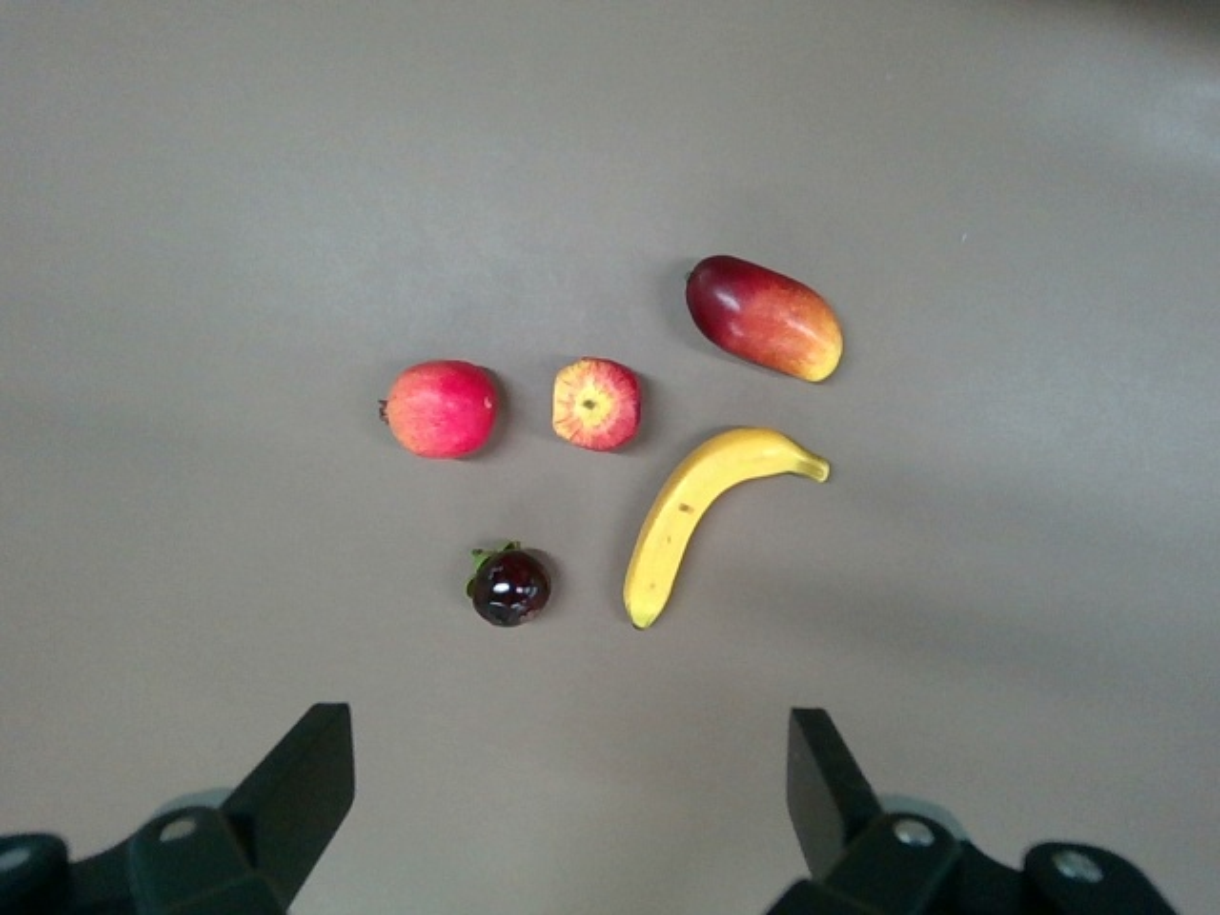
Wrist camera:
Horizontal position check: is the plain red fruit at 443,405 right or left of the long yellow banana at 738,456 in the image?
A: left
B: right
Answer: A: left
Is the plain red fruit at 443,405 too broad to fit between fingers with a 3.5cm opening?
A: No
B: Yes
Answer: B: Yes
